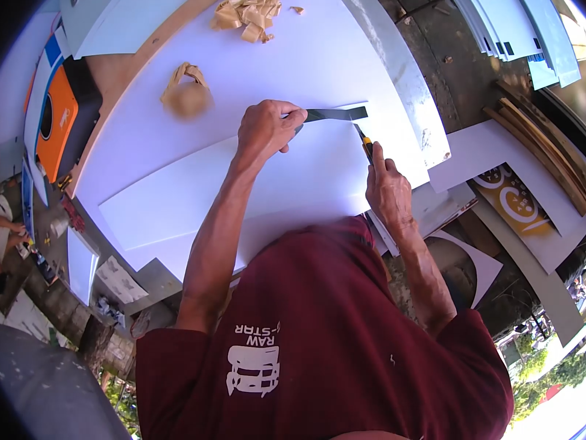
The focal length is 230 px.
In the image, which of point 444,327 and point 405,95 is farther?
point 405,95

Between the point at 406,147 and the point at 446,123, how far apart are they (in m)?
0.926

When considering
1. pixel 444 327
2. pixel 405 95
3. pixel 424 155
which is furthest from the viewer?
pixel 424 155

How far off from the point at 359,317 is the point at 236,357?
140mm

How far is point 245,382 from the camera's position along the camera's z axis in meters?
0.174

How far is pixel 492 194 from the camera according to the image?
826 mm

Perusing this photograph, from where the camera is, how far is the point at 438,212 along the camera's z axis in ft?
3.375

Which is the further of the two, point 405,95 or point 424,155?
point 424,155

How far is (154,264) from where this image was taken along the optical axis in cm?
68.7

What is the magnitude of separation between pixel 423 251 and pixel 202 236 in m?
0.360

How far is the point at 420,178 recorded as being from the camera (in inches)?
18.00

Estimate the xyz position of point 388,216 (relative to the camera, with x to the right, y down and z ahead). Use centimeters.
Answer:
(16.1, -0.7, 35.8)

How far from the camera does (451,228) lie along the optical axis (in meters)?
0.960

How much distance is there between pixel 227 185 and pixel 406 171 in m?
0.381

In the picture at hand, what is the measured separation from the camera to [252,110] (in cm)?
30.1

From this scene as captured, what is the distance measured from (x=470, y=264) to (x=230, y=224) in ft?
3.433

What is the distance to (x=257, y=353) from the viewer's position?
20.7 cm

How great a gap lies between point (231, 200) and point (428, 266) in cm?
33.9

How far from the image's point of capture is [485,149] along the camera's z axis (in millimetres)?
873

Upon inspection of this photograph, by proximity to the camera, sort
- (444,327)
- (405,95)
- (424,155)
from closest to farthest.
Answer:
(444,327) → (405,95) → (424,155)

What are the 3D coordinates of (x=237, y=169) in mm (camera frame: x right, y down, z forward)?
(-73, -66, 285)

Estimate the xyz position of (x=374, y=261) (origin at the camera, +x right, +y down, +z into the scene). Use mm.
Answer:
(150, 76, 394)
